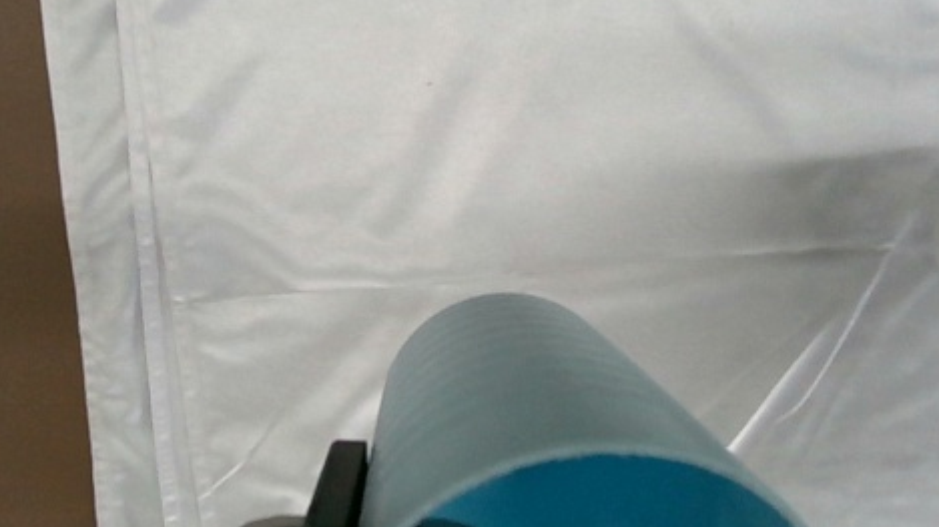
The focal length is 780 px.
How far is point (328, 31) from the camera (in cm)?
43.2
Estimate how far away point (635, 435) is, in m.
0.114
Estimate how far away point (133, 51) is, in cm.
42.8
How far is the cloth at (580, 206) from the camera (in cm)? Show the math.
Actual span ≈ 52.3 cm
Edges: (67, 206), (931, 206)
Apparent span = 931 - 67 = 864 px
Depth = focal length · actual span / apparent span = 780 · 52.3 / 864 = 47.2 cm
